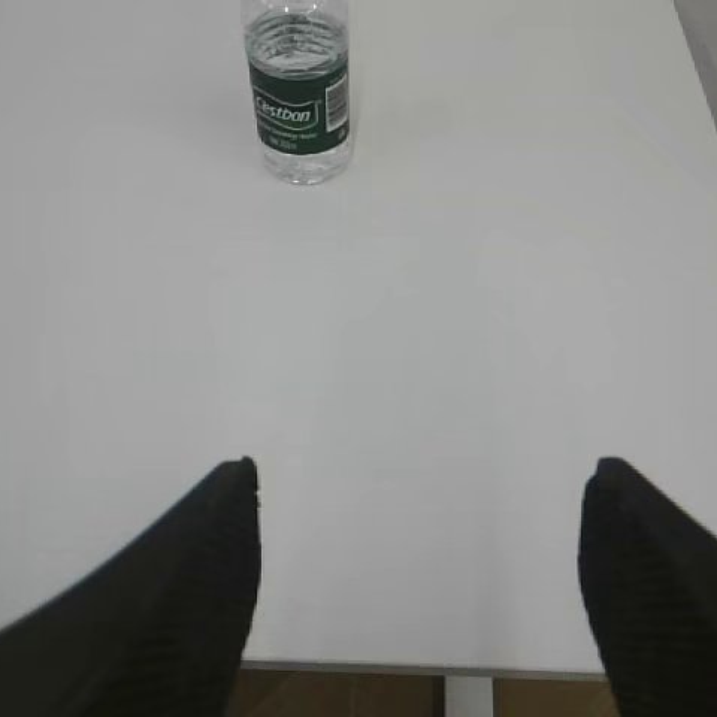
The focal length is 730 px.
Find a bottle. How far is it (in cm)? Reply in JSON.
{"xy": [295, 38], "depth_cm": 38.2}
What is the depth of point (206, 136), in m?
0.479
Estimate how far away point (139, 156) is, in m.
0.463
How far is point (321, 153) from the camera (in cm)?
43.7
